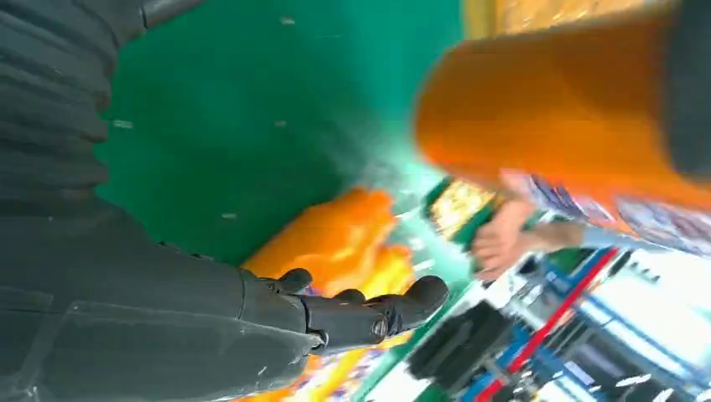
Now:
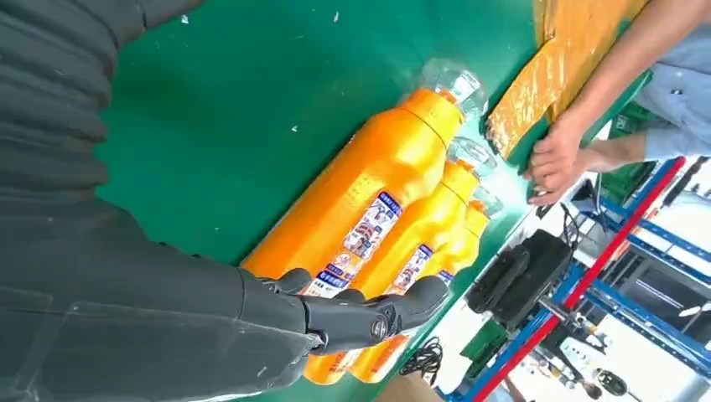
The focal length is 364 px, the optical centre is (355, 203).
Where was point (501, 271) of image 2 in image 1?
[443, 339]
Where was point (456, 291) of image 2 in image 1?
[398, 355]
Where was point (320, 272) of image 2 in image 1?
hidden
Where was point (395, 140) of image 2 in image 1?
[328, 236]
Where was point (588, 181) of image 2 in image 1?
[532, 257]
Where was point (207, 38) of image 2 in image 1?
[150, 142]
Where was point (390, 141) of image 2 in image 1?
[323, 237]
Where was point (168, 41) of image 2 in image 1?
[110, 145]
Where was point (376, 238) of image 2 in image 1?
hidden
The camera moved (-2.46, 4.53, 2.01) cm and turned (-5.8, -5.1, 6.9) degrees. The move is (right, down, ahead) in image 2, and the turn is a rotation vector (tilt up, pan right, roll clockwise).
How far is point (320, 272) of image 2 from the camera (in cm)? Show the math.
Match in image 1: hidden, so can't triangulate
Depth ≈ 28.2 cm
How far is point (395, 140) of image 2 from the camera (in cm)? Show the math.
Match in image 1: (328, 236)
Lens distortion: small
Without the rotation = (328, 236) rotated by (5.8, 5.1, -6.9) degrees = (362, 200)
Shift in y = 200 - 140 = 60 px
Pixels from centre = 200 - 203 = -3 px
Depth = (focal length × move down - pixels from centre × move ahead) / shift = (364 × 4.53 - (-3) × 2.01) / 60 = (1648.92 - (-6.03)) / 60 = 1654.95 / 60 = 27.6 cm
